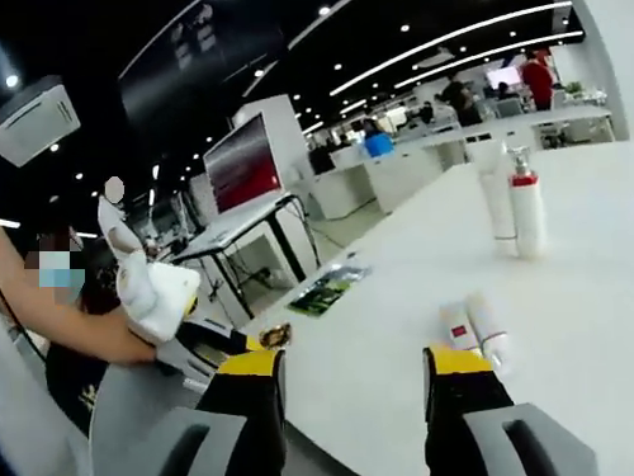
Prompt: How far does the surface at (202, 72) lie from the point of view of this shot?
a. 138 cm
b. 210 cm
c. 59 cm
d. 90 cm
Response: c

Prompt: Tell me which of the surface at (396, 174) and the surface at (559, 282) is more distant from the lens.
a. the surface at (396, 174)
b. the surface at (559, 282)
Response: a

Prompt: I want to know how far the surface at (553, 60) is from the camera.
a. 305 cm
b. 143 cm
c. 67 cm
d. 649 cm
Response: a

